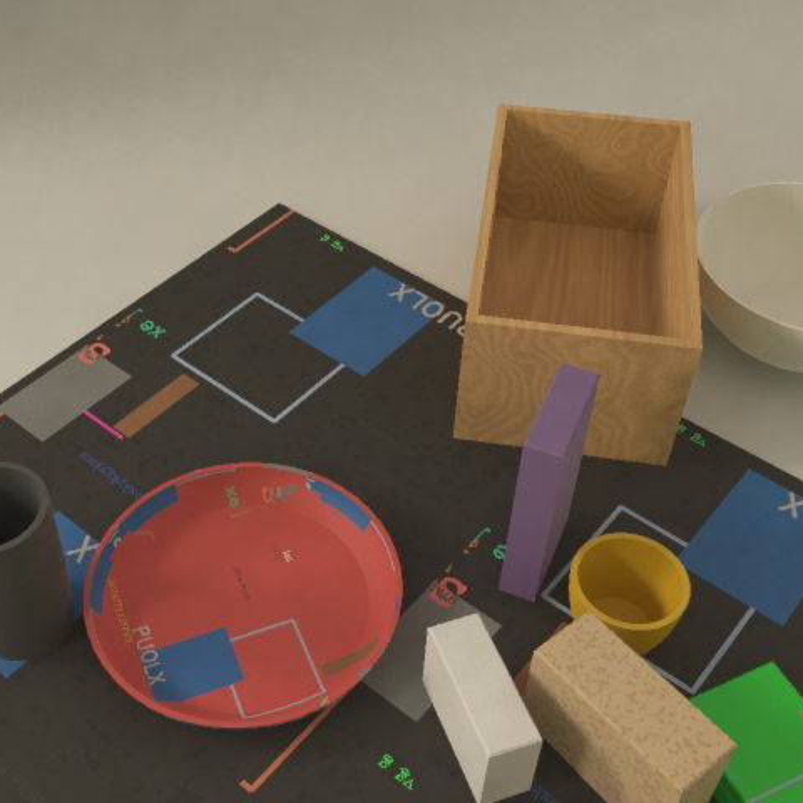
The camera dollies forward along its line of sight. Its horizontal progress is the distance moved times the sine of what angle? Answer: around 44°
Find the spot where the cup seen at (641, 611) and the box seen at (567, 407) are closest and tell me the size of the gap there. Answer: around 1.1 centimeters
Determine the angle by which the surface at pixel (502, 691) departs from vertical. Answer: around 90°
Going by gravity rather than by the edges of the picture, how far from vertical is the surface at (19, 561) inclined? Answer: around 0°
